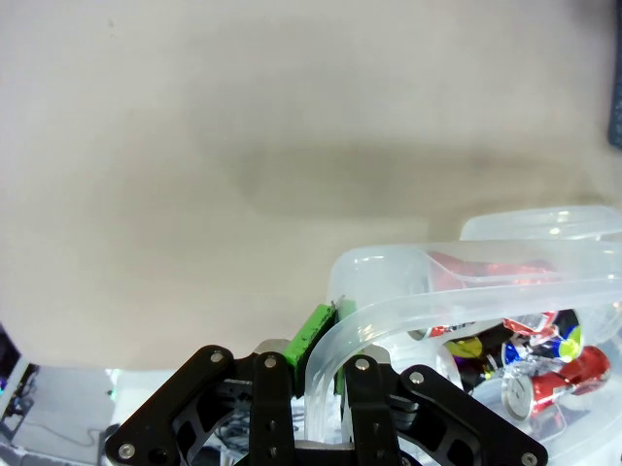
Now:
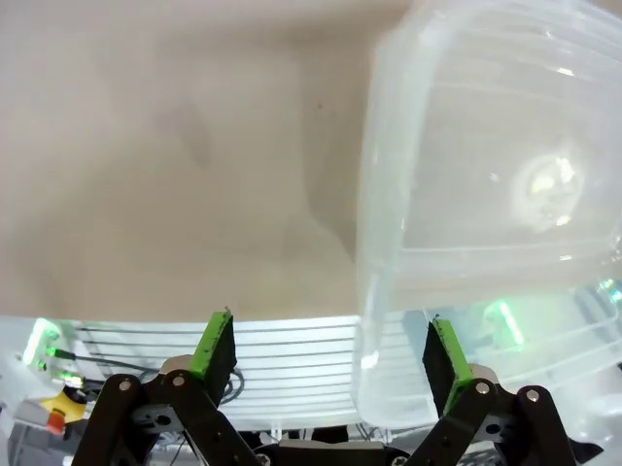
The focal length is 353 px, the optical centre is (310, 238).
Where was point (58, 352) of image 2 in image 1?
hidden
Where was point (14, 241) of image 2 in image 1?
[247, 321]
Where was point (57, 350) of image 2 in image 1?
hidden
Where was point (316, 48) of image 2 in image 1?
[438, 227]
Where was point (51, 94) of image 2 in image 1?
[305, 246]
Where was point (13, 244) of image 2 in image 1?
[245, 322]
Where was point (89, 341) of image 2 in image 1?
hidden
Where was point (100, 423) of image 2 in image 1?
on the gripper
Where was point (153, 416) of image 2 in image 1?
on the gripper
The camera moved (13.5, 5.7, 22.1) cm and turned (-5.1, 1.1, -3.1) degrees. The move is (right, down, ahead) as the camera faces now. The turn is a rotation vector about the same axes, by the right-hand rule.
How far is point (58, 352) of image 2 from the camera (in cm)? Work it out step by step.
Match in image 1: hidden, so can't triangulate
Estimated depth ≈ 41.7 cm
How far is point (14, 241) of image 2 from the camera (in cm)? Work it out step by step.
Match in image 1: (247, 321)
Lens distortion: too large to triangulate
Estimated depth ≈ 19.9 cm
